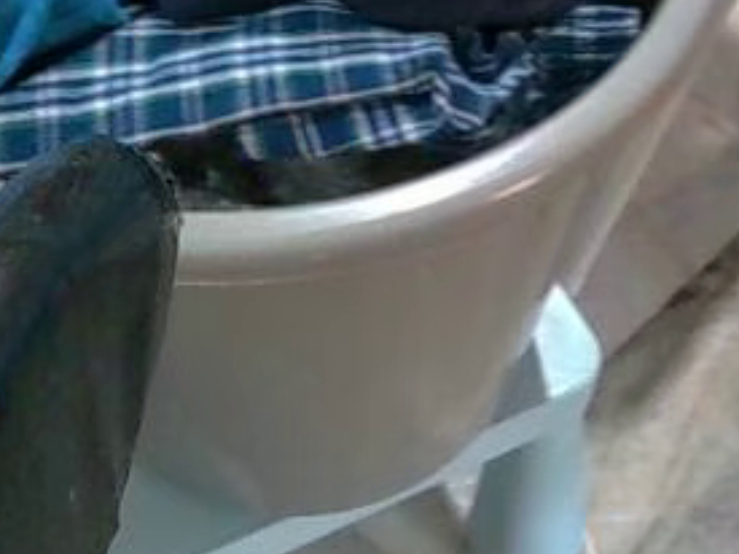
What depth would a depth sensor at the camera report for the point at x=6, y=437? Tell me briefly.
It's roughly 0.067 m from the lens.
how far apart the point at x=6, y=437 and the point at x=466, y=506
Tell me briefly.
I get 0.825 m.
Which sits further from the lens, the point at x=546, y=498 or the point at x=417, y=6? Tell me briefly.
Looks like the point at x=546, y=498.
how far is it the point at x=589, y=106 to the point at x=417, y=6
Tell me briefly.
roughly 0.057 m
Pick the nearer of the point at x=536, y=450 and the point at x=589, y=106. Tell me briefly.
The point at x=589, y=106 is closer.
